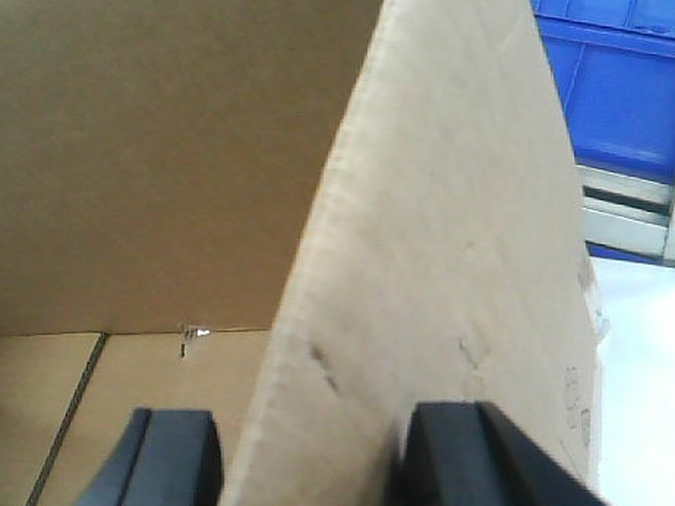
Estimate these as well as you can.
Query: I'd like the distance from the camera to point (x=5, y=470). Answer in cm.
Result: Approx. 40.5 cm
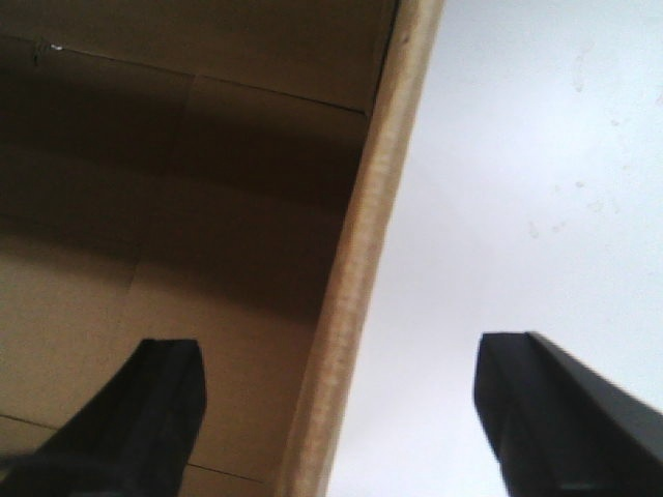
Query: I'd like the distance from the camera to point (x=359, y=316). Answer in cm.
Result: Approx. 10.1 cm
